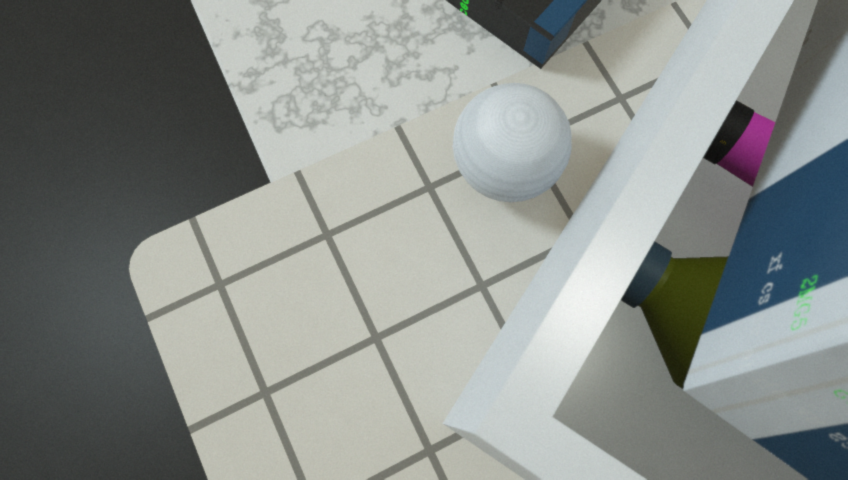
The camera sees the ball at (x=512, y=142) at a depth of 277 mm.
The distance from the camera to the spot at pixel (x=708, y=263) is 266 mm.
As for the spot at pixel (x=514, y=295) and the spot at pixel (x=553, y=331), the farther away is the spot at pixel (x=514, y=295).
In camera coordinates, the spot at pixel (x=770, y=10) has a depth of 162 mm.
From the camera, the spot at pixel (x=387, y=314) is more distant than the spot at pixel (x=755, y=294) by 177 mm.
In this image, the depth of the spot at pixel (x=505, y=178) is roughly 285 mm.
